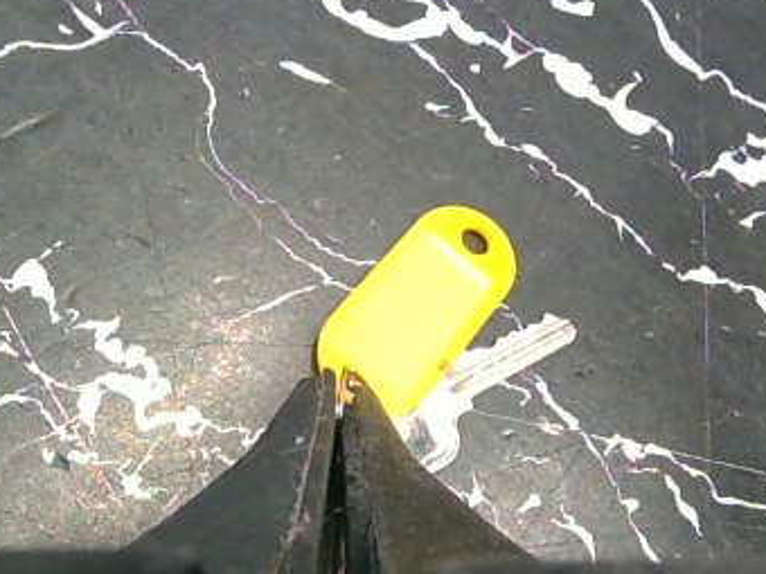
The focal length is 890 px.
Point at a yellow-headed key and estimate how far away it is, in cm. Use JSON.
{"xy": [433, 291], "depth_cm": 16.0}
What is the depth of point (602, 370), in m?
0.173
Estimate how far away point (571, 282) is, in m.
0.177
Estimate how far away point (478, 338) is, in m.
0.167
